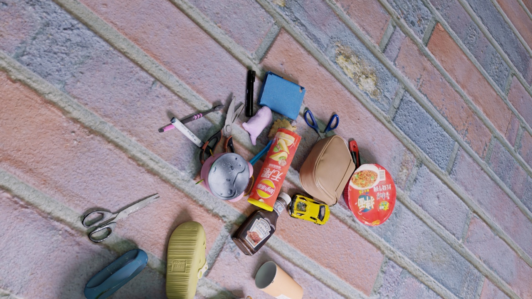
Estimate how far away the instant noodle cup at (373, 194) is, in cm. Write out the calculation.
Opposite edges: (370, 163), (370, 226)
Physical size parallel to the image plane ≈ 19.5 cm
Size in pixels = 226 - 163 = 63 px
Focal length ≈ 380 px
Depth = focal length · physical size / size in pixels = 380 · 19.5 / 63 = 117.6 cm
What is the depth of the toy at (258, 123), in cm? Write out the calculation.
Opposite edges: (245, 130), (270, 109)
Physical size parallel to the image plane ≈ 8.9 cm
Size in pixels = √((270 - 245)² + (130 - 109)²) = 33 px
Depth = focal length · physical size / size in pixels = 380 · 8.9 / 33 = 102.5 cm
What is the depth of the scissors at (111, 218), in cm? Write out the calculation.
Opposite edges: (86, 227), (158, 194)
Physical size parallel to the image plane ≈ 18.1 cm
Size in pixels = √((158 - 86)² + (227 - 194)²) = 79 px
Depth = focal length · physical size / size in pixels = 380 · 18.1 / 79 = 87.1 cm
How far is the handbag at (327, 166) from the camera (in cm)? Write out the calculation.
Opposite edges: (342, 138), (311, 196)
Physical size parallel to the image plane ≈ 19.3 cm
Size in pixels = √((342 - 311)² + (196 - 138)²) = 66 px
Depth = focal length · physical size / size in pixels = 380 · 19.3 / 66 = 111.1 cm
